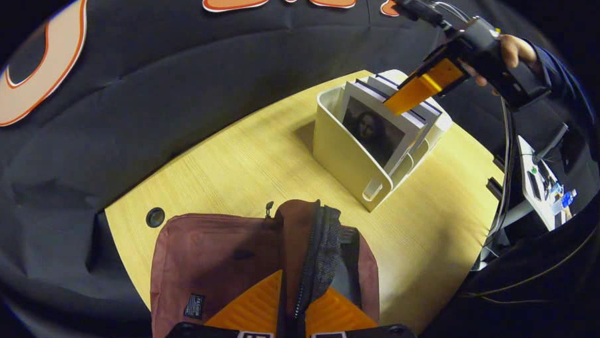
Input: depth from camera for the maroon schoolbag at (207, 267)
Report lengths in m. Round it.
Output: 0.29 m
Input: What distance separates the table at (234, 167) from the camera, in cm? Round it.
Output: 50 cm
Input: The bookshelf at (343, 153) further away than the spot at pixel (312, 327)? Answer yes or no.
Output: yes
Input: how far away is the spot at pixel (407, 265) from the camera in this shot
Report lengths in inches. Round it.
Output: 15 in
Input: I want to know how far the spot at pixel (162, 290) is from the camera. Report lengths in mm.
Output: 241 mm
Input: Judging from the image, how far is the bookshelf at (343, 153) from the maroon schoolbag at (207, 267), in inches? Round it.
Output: 14 in
